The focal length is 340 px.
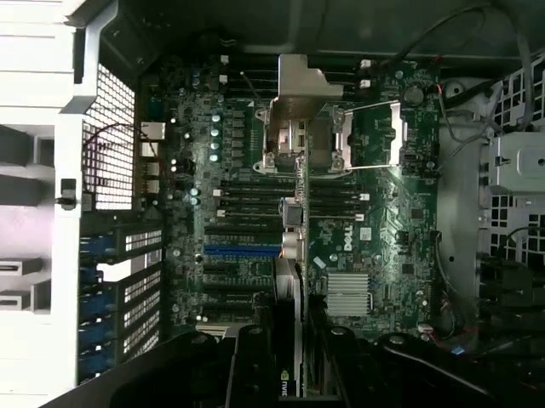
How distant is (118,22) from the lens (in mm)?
227

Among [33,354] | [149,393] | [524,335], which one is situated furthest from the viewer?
[33,354]

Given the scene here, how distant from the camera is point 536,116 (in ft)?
0.975

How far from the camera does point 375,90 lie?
346 millimetres

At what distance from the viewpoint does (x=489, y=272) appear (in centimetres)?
29.2

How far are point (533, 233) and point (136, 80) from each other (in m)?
0.389

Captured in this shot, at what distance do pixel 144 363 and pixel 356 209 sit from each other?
0.286 meters

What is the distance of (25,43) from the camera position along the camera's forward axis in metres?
0.371

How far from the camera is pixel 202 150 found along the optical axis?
347 mm

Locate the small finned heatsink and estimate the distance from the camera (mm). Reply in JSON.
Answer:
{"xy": [348, 292], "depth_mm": 342}

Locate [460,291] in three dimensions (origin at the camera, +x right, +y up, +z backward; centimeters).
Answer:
(20.2, -9.0, -35.5)

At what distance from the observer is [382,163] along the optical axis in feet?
1.131

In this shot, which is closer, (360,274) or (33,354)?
(360,274)

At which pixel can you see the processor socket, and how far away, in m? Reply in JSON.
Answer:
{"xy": [320, 146], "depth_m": 0.344}

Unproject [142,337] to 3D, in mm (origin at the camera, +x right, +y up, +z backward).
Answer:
(-113, -114, -293)

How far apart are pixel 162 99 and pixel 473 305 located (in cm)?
38.5

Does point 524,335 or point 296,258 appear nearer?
point 296,258

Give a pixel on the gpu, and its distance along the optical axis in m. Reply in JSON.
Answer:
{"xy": [288, 280], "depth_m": 0.146}

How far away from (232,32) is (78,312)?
26.8 centimetres

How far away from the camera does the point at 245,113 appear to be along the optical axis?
1.137 ft
